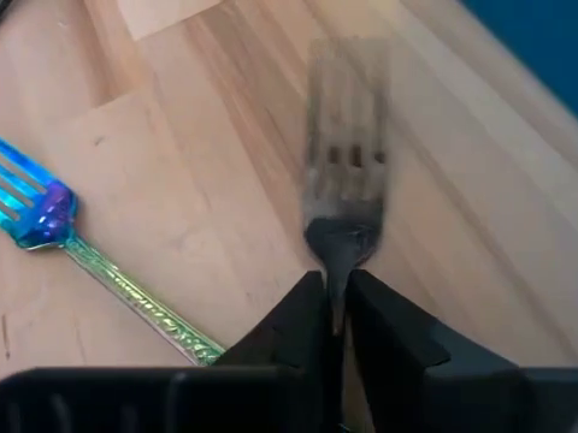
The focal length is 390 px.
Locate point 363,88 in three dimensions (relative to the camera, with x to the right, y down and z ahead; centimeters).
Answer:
(2.3, -4.0, 12.1)

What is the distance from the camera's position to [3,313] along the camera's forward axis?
0.372 ft

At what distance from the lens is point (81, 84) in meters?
0.14

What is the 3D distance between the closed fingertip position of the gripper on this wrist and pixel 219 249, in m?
0.04

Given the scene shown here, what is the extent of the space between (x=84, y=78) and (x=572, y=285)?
16.6 centimetres

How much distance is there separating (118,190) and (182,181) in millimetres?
21

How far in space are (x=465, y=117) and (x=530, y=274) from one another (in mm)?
49

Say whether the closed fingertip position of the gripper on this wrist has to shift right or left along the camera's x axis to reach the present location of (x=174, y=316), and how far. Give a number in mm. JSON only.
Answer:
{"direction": "left", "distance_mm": 44}

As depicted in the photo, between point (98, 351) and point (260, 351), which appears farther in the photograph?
point (98, 351)

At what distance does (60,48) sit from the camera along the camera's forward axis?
151 millimetres

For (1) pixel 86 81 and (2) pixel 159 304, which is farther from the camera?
(1) pixel 86 81

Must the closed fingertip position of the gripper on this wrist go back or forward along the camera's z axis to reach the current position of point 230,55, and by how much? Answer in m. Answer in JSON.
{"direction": "forward", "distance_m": 0.029}

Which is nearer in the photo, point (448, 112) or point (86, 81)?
point (448, 112)

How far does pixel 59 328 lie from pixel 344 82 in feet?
0.36

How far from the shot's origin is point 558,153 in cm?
10.7

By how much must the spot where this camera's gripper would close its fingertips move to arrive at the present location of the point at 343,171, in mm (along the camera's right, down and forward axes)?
(0, -32, 0)

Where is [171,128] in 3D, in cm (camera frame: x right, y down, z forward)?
(-3.8, -2.9, 12.9)

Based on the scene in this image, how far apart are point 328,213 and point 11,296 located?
0.310 feet

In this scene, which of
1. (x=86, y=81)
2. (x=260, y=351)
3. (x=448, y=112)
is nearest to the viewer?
(x=260, y=351)

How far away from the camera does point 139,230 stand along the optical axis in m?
0.12

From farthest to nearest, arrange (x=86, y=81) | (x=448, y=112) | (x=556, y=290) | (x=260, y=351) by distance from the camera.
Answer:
1. (x=86, y=81)
2. (x=448, y=112)
3. (x=556, y=290)
4. (x=260, y=351)

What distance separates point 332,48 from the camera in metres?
0.13

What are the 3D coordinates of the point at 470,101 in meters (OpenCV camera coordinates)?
(0.055, -0.035, 0.117)

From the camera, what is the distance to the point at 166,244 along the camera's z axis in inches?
4.49

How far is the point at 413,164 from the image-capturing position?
10.8 centimetres

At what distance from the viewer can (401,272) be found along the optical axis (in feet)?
0.32

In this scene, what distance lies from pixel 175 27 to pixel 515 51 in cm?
11.8
